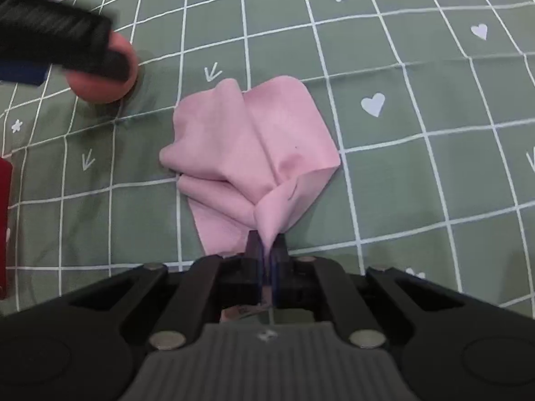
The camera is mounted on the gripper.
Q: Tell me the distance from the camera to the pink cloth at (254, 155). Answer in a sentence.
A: The z-distance from the camera to the pink cloth at (254, 155) is 15.5 cm.
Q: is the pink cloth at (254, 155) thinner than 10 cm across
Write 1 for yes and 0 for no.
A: 1
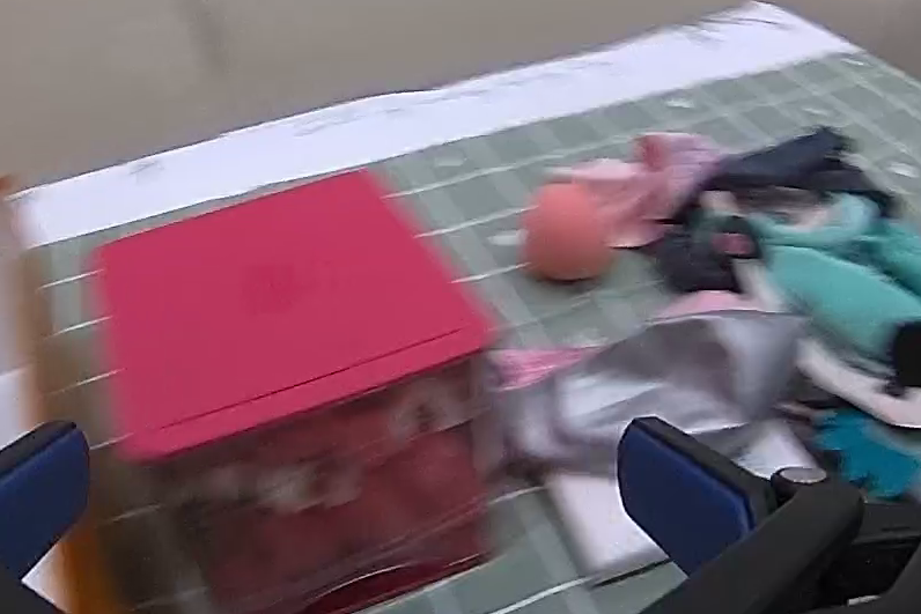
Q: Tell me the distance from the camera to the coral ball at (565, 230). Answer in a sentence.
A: The z-distance from the camera to the coral ball at (565, 230) is 45.1 cm.
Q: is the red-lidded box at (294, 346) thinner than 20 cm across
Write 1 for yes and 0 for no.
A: 1
